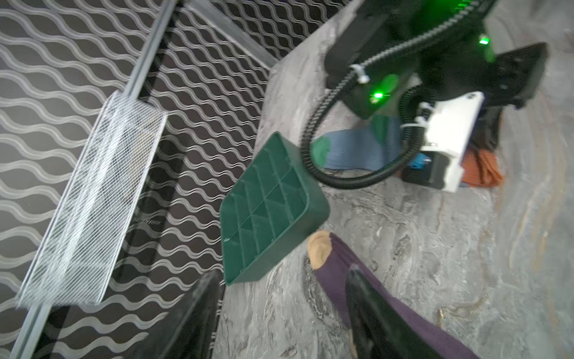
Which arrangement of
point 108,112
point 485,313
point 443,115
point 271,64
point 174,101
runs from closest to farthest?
point 443,115, point 485,313, point 108,112, point 174,101, point 271,64

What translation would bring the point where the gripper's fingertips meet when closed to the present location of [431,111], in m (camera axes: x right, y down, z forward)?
(0.153, -0.106, 0.112)

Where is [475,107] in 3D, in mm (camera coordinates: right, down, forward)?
(177, -53, 184)

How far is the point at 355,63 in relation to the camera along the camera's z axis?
160 millimetres

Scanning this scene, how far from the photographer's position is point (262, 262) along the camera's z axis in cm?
43.7

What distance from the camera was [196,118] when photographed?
2.180 ft

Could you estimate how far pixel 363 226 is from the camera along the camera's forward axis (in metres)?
0.35

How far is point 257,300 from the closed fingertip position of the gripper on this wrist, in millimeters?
479

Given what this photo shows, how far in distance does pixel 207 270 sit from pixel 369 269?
506 mm

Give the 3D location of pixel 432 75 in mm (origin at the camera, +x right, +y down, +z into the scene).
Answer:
(147, -86, 198)

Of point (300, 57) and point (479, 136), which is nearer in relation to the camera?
point (479, 136)

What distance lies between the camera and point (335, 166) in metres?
0.43

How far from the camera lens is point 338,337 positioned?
327 millimetres

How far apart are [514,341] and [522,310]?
0.03 metres

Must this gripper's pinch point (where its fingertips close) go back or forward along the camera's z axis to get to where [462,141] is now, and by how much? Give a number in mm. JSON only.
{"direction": "forward", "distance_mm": 89}

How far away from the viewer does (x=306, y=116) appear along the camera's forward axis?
0.57m

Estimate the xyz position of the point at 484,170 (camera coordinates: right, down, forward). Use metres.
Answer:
(0.244, 0.001, 0.244)

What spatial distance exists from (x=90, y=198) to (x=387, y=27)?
55.0 cm

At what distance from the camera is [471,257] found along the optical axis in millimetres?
240

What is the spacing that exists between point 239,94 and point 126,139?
43.0cm

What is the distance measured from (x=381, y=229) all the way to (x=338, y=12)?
648 mm

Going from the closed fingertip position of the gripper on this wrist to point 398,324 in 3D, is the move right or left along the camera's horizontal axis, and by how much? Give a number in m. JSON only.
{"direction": "right", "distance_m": 0.036}

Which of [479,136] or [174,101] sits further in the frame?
[174,101]

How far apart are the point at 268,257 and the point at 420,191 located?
1.003 feet

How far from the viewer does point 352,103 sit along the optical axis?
0.18 m

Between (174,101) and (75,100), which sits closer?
(75,100)

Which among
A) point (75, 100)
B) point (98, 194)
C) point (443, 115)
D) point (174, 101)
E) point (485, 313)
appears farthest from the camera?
point (174, 101)
